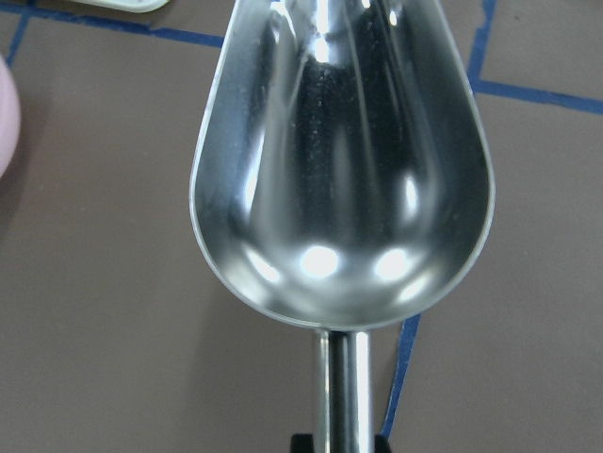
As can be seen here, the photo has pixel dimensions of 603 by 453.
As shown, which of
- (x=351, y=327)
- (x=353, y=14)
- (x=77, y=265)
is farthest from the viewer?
(x=77, y=265)

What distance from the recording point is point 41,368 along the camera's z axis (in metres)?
0.334

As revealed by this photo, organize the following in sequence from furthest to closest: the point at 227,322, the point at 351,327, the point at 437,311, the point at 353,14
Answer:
the point at 227,322 → the point at 437,311 → the point at 353,14 → the point at 351,327

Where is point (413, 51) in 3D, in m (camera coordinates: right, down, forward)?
(0.032, -0.051, 0.127)

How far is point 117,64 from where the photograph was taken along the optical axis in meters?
0.371

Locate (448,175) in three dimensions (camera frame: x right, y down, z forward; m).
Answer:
(0.036, -0.012, 0.108)

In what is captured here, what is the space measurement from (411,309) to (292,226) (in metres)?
0.035

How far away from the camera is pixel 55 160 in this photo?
0.365 metres

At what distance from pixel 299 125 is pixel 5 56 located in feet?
1.311

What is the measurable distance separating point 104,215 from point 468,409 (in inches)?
11.87

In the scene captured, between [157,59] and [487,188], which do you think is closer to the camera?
[487,188]

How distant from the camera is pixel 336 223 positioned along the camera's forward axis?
0.110 meters

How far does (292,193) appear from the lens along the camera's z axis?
0.114 meters

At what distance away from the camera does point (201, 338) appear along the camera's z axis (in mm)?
317

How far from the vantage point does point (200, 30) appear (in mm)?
362

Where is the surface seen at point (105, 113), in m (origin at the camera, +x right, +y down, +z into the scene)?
(-0.164, -0.093, 0.364)

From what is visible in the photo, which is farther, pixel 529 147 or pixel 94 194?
pixel 94 194

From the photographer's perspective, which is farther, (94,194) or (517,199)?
(94,194)

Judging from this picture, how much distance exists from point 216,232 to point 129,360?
10.26 inches

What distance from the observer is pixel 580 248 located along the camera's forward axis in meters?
0.284

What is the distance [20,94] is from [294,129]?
36.9 centimetres

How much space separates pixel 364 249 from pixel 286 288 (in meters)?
0.021

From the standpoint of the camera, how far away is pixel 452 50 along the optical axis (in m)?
0.139
